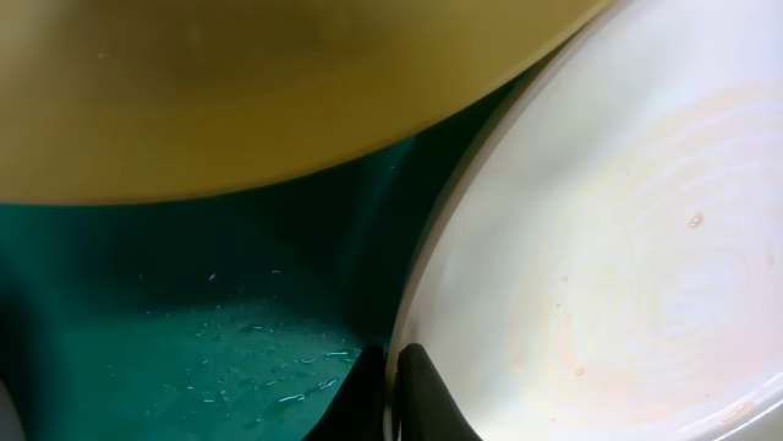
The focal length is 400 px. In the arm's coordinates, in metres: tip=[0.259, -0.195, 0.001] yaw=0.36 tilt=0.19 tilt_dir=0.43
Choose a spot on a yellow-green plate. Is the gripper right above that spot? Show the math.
Yellow-green plate: at (245, 85)
Where the gripper would land: (385, 346)
Offset right in the picture ≈ -0.025 m
Offset up in the picture ≈ 0.063 m
Picture right, in the arm's axes = (cos(yaw), sin(yaw)) = (cos(0.36), sin(0.36)) = (0.936, 0.352)
Picture up, in the arm's axes = (-sin(yaw), cos(yaw)) = (-0.352, 0.936)
Move = offset right × picture right + offset up × picture up = -0.025 × (0.936, 0.352) + 0.063 × (-0.352, 0.936) = (-0.046, 0.050) m
Goal = tip + move = (0.259, -0.195) + (-0.046, 0.050) = (0.213, -0.145) m
Length of the move = √((-0.046)² + 0.050²) = 0.068 m
Lined up (within 0.02 m)? 0.068 ≥ 0.02, so no
